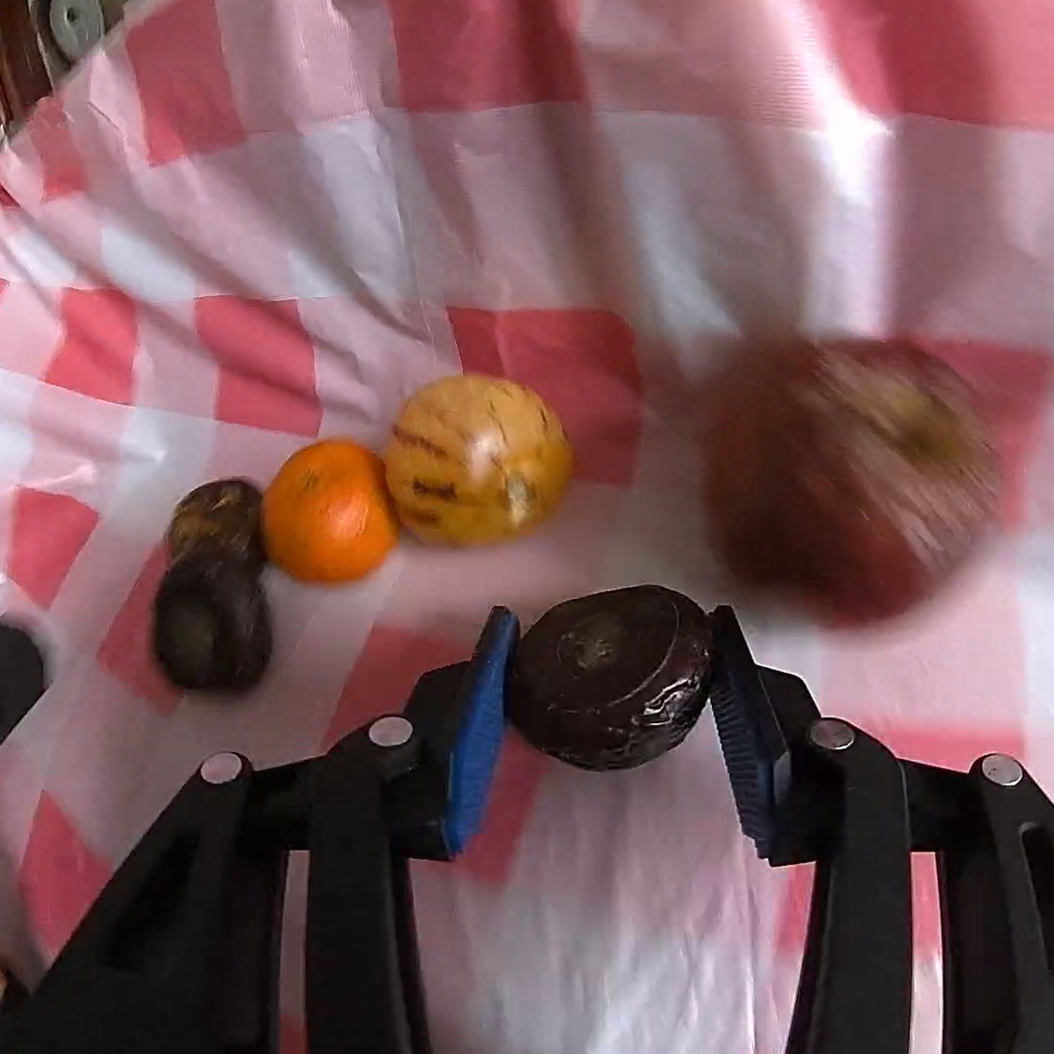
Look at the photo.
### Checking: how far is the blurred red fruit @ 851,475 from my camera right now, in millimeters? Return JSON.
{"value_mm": 94}

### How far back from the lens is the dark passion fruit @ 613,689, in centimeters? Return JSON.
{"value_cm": 9.7}

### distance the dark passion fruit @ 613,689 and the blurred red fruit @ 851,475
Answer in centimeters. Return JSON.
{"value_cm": 5.6}

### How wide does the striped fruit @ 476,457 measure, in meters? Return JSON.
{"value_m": 0.045}

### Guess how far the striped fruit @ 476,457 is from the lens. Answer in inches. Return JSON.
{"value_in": 5.0}

